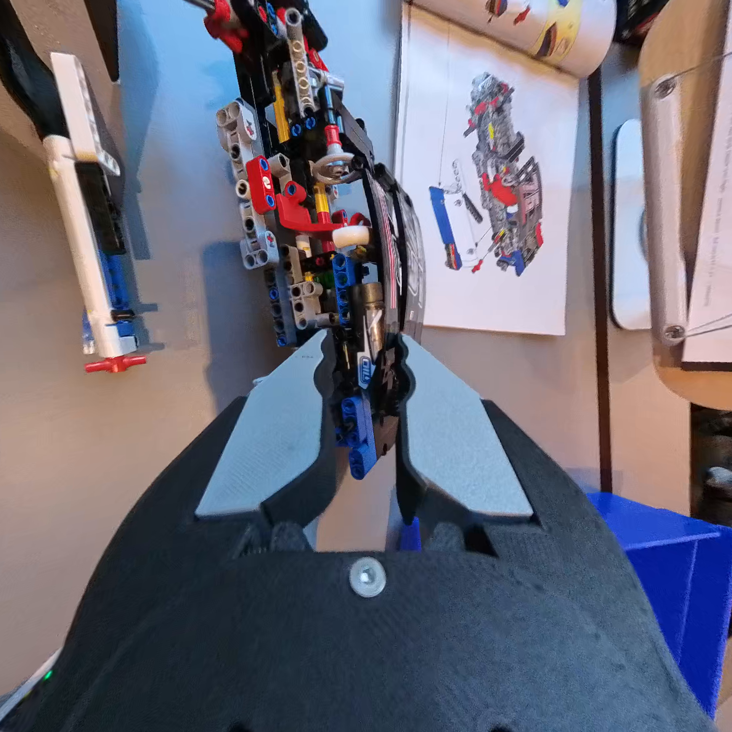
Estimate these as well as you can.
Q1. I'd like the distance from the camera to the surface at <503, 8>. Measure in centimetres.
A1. 24.0

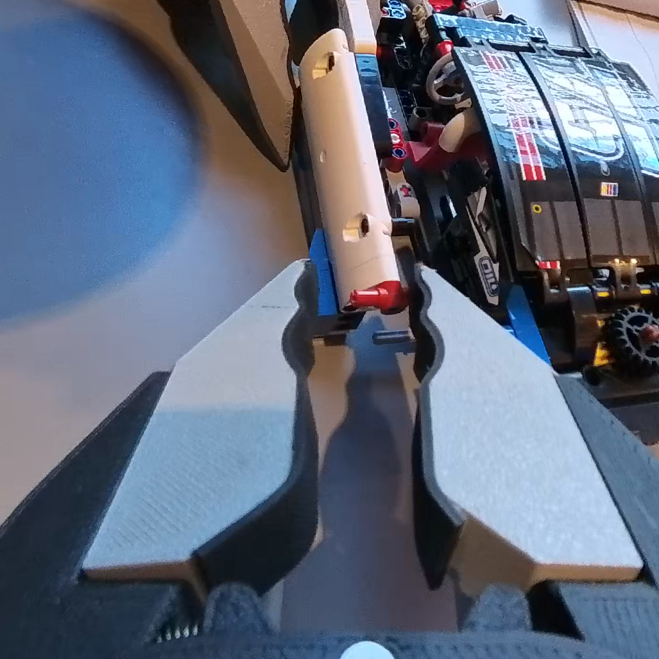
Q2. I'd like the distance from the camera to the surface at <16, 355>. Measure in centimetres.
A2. 16.7

